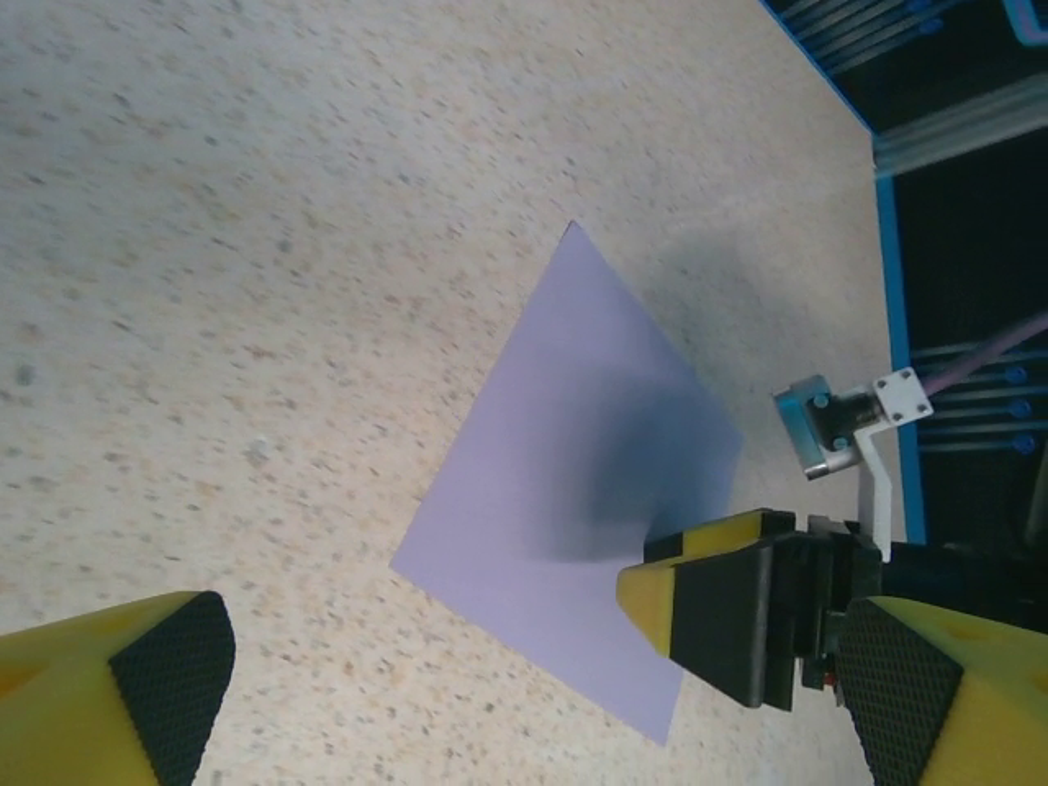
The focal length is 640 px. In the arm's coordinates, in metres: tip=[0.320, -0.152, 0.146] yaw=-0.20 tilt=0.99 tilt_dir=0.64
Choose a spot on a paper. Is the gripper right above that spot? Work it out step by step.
Paper: at (591, 442)
Where the gripper would land: (207, 572)
Error right in the picture ≈ 0.176 m
Error up in the picture ≈ 0.054 m
Picture right, in the arm's axes = (cos(yaw), sin(yaw)) = (cos(-0.20), sin(-0.20)) = (0.980, -0.199)
Picture up, in the arm's axes = (-sin(yaw), cos(yaw)) = (0.199, 0.980)
Move = error right × picture right + error up × picture up = 0.176 × (0.980, -0.199) + 0.054 × (0.199, 0.980) = (0.183, 0.018) m
Goal = tip + move = (0.320, -0.152) + (0.183, 0.018) = (0.503, -0.134) m
Distance to move = √(0.183² + 0.018²) = 0.184 m
Lined up (within 0.02 m)? 0.184 ≥ 0.02, so no
